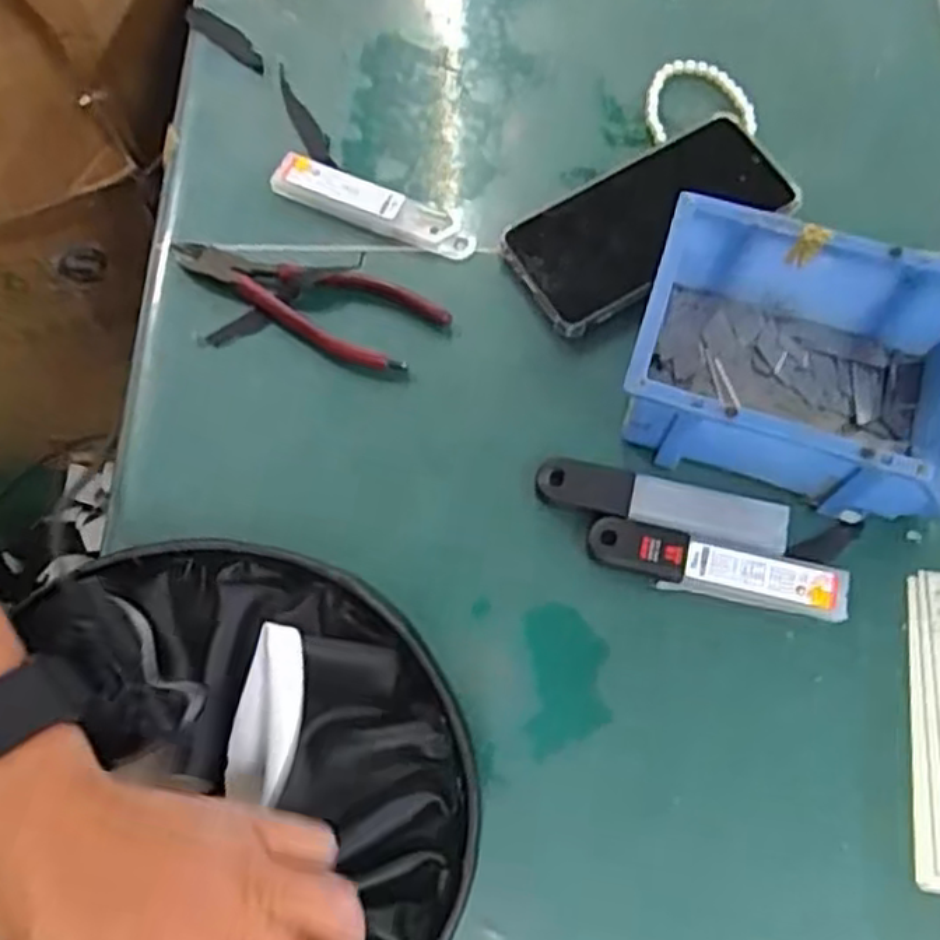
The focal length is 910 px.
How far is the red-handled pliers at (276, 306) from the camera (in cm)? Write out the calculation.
Opposite edges: (173, 248), (450, 325)
Physical size parallel to the image plane: about 16.2 cm
Size in the image = sqrt((450 - 173)^2 + (325 - 248)^2) = 288 px
Depth = focal length * physical size / size in the image = 910 * 16.2 / 288 = 51.2 cm
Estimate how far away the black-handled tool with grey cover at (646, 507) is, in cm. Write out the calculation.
Opposite edges: (535, 475), (788, 533)
Physical size parallel to the image plane: about 13.4 cm
Size in the image = sqrt((788 - 535)^2 + (533 - 475)^2) = 260 px
Depth = focal length * physical size / size in the image = 910 * 13.4 / 260 = 46.9 cm
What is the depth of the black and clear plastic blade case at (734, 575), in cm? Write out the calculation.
Opposite edges: (587, 541), (848, 602)
Physical size parallel to the image plane: about 13.5 cm
Size in the image = sqrt((848 - 587)^2 + (602 - 541)^2) = 268 px
Depth = focal length * physical size / size in the image = 910 * 13.5 / 268 = 45.8 cm
